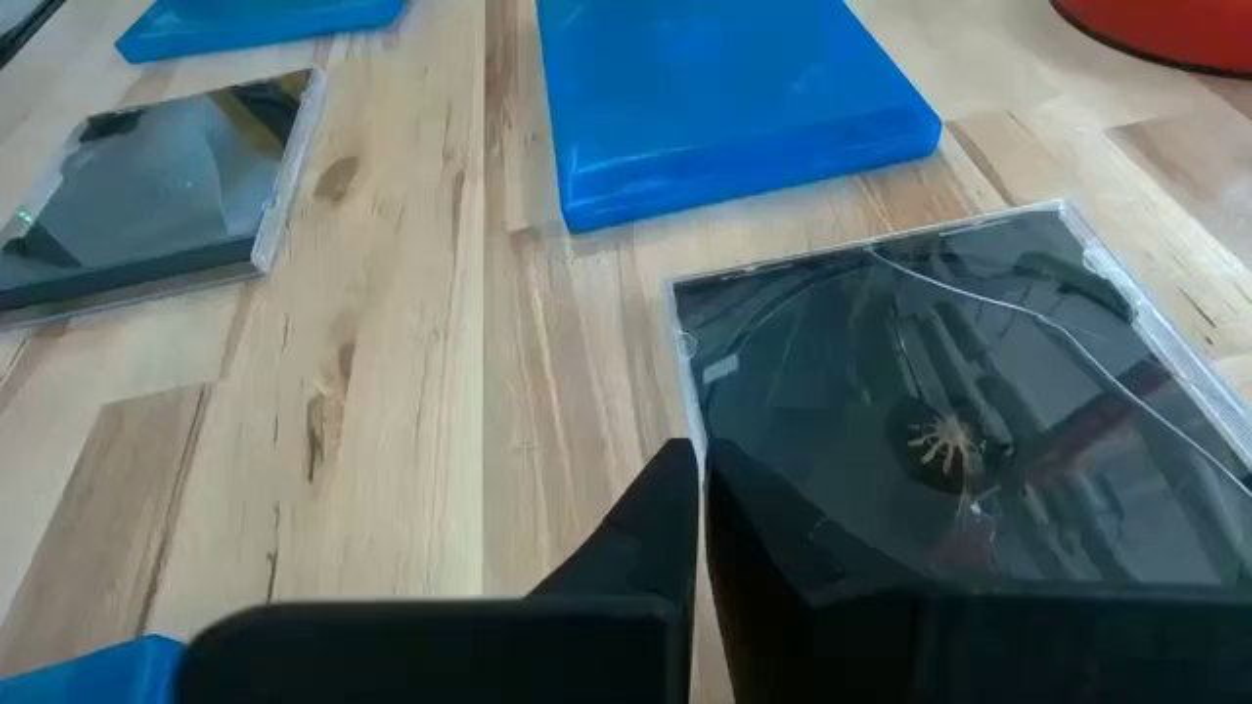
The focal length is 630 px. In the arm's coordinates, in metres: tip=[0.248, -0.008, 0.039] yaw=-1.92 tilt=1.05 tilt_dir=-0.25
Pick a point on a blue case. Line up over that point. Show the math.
Blue case: pixel (724, 98)
Where the gripper would land: (720, 566)
Offset right in the image ≈ 0.017 m
Offset up in the image ≈ 0.171 m
Image right, in the arm's axes = (cos(yaw), sin(yaw)) = (cos(-1.92), sin(-1.92)) = (-0.342, -0.940)
Image up, in the arm's axes = (-sin(yaw), cos(yaw)) = (0.940, -0.342)
Move = offset right × image right + offset up × image up = 0.017 × (-0.342, -0.940) + 0.171 × (0.940, -0.342) = (0.155, -0.074) m
New position = tip + move = (0.248, -0.008) + (0.155, -0.074) = (0.403, -0.082) m
Length of the move = √(0.155² + (-0.074)²) = 0.172 m
Lined up already (within 0.02 m)? 0.172 ≥ 0.02, so no
